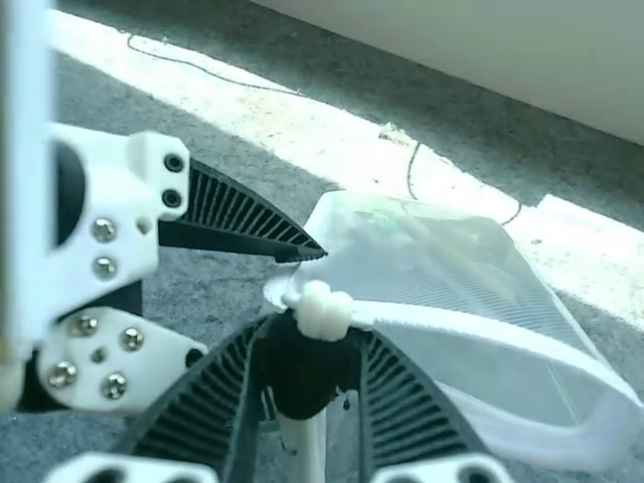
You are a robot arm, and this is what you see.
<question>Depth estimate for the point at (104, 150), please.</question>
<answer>Measured from the camera, the point at (104, 150) is 122 mm away.</answer>
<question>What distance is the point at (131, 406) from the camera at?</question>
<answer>The distance between the camera and the point at (131, 406) comes out to 106 mm.</answer>
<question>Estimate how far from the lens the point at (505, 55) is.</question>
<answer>The camera sees the point at (505, 55) at a depth of 437 mm.</answer>
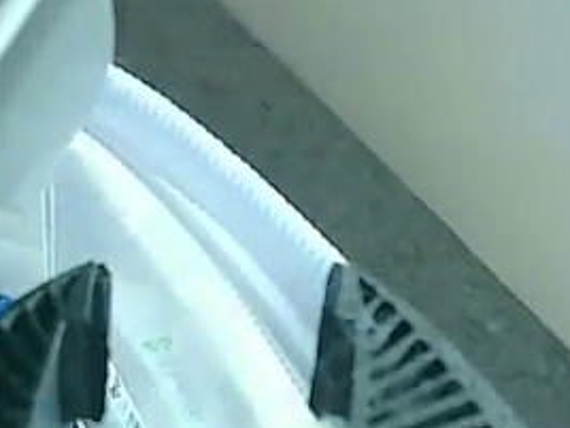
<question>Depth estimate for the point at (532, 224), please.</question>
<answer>Measured from the camera, the point at (532, 224) is 520 mm away.</answer>
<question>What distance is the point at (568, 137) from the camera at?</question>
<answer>The distance between the camera and the point at (568, 137) comes out to 491 mm.</answer>
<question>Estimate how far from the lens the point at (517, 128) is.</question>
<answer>The camera sees the point at (517, 128) at a depth of 511 mm.</answer>
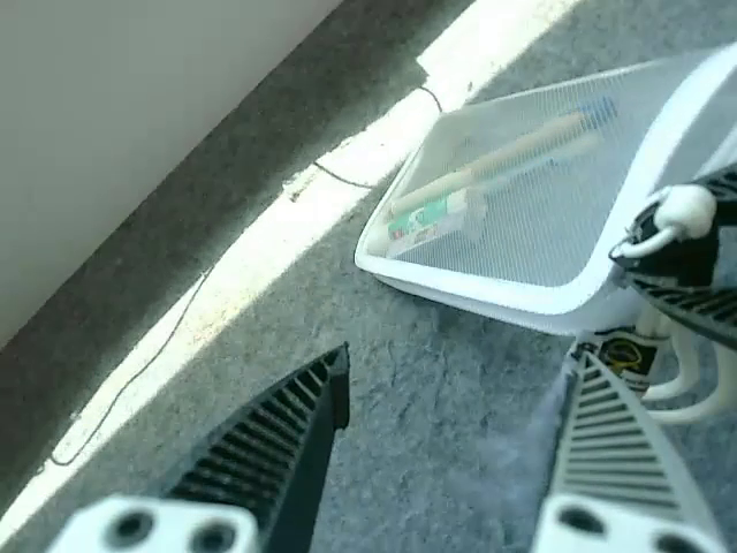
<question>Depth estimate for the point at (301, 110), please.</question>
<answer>Measured from the camera, the point at (301, 110) is 454 mm away.</answer>
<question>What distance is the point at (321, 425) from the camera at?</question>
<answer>The distance between the camera and the point at (321, 425) comes out to 109 mm.</answer>
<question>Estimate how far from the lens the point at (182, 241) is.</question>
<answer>The camera sees the point at (182, 241) at a depth of 443 mm.</answer>
